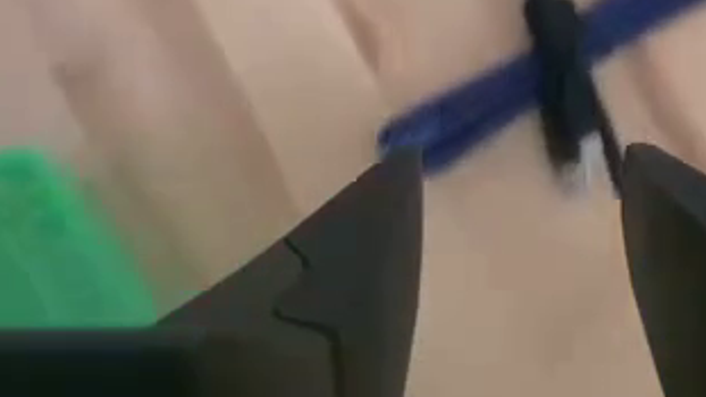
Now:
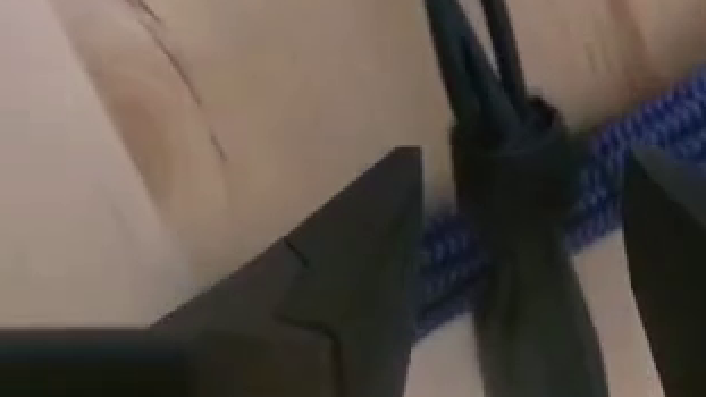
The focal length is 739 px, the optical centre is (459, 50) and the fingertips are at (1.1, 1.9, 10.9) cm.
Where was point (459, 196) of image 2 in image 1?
[526, 33]
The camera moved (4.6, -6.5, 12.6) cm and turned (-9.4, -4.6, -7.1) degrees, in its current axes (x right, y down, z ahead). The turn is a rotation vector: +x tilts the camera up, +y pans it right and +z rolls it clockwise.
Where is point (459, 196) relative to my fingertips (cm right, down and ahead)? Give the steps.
In image 1: (526, 33)
Lens distortion: small
With the camera's turn undone = (526, 33) rotated by (9.4, 4.6, 7.1) degrees = (597, -78)
Parallax in y = -78 − 196 = -274 px
Pixels from centre = -78 − 50 = -128 px
Depth = (focal length × move down − pixels from centre × move ahead) ÷ parallax = (739 × (-6.5) − (-128) × 12.6) ÷ (-274) = (-4803.5 − (-1612.8)) ÷ (-274) = -3190.7 ÷ (-274) = 11.6 cm
Right of the camera = (x − centre x) × depth ÷ focal length = (459 − 459) × 11.6 ÷ 739 = 0.0 cm
Down from the camera = (y − centre y) × depth ÷ focal length = (196 − 50) × 11.6 ÷ 739 = 2.3 cm
From the fingertips = (right, down, depth) − fingertips = (0.0, 2.3, 11.6) − (1.1, 1.9, 10.9) = (-1.1, 0.4, 0.7) cm
Between the fingers? yes
